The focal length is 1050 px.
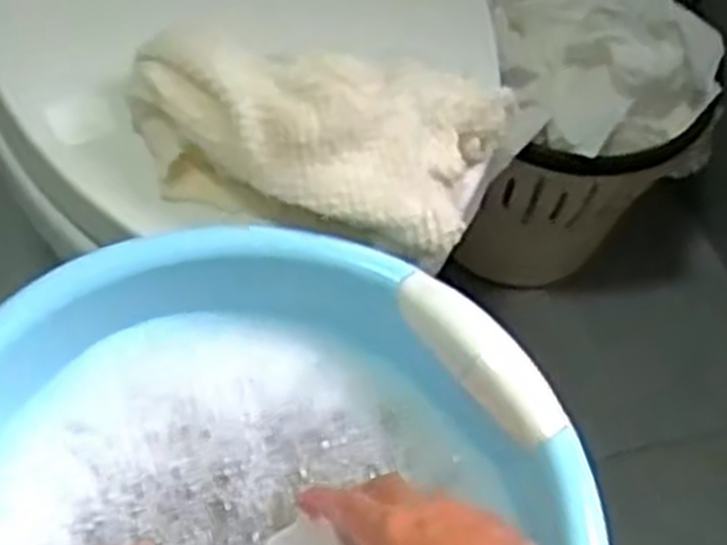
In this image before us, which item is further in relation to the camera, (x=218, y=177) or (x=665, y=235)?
(x=665, y=235)

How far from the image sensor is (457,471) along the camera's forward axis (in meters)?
0.582

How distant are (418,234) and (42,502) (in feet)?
0.820

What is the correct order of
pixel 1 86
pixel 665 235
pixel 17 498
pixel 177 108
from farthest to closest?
pixel 665 235 → pixel 1 86 → pixel 177 108 → pixel 17 498

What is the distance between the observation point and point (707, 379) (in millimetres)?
1181

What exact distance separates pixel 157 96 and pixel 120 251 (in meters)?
0.092

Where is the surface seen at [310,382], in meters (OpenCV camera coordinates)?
(-0.030, 0.062, 0.603)

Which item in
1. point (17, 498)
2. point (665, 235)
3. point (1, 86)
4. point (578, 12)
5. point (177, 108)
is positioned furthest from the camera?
point (665, 235)

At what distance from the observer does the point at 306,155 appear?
0.575m

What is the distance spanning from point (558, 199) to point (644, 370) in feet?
1.155

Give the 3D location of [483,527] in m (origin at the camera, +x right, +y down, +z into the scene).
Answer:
(0.053, 0.114, 0.479)

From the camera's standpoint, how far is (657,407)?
1213 millimetres

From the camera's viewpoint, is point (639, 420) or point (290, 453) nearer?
point (290, 453)

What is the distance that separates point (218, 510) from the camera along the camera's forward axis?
1.871ft

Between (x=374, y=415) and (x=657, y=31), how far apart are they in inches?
18.60

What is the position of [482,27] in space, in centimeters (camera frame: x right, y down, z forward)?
(8.1, -16.9, 72.6)

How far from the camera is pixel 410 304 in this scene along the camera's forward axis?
577 millimetres

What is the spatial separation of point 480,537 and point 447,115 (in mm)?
256

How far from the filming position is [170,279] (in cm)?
60.2

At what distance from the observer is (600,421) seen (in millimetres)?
1244

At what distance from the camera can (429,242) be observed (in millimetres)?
602

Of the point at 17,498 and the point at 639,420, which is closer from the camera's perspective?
the point at 17,498

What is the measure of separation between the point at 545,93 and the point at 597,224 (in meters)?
0.160
